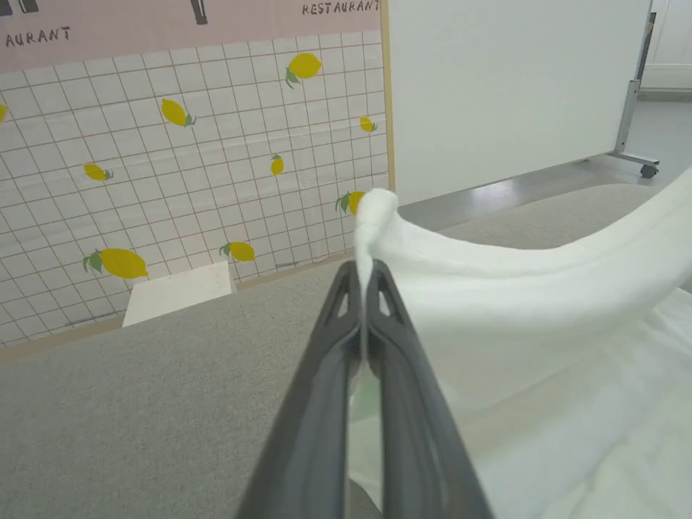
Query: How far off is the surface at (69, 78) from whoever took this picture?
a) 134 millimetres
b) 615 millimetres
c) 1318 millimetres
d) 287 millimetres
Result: b) 615 millimetres
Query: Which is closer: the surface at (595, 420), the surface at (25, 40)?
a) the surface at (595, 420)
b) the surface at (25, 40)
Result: a) the surface at (595, 420)
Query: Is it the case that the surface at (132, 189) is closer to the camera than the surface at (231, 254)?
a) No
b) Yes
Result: b) Yes
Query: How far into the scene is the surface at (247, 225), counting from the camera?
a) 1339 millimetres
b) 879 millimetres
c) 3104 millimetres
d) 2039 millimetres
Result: b) 879 millimetres
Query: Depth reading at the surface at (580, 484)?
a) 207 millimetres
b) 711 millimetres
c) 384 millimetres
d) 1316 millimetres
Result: a) 207 millimetres
